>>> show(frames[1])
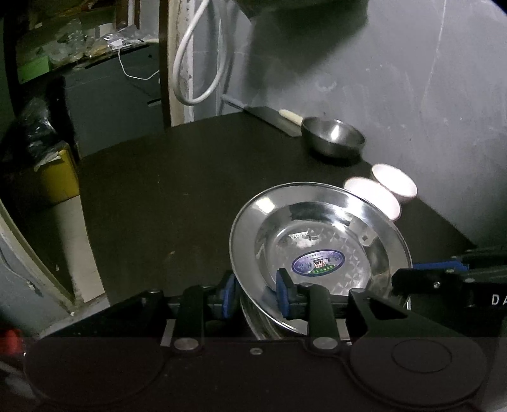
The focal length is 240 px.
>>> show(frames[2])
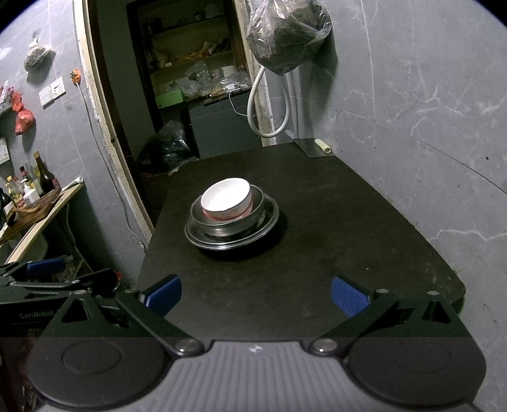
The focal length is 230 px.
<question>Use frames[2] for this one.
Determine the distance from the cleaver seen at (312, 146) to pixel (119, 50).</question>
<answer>175.1 cm</answer>
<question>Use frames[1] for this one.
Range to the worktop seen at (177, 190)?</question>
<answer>30.4 cm</answer>
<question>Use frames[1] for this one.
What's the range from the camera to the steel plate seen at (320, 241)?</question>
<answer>20.1 cm</answer>
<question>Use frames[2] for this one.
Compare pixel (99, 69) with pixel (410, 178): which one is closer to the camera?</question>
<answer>pixel (410, 178)</answer>
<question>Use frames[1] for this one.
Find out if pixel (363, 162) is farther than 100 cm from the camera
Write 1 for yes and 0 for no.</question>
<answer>0</answer>
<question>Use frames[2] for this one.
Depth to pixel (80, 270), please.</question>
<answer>104.2 cm</answer>
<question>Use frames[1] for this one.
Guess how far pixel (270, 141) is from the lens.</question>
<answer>43.3 cm</answer>
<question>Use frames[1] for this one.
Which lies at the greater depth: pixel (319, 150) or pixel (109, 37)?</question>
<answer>pixel (109, 37)</answer>
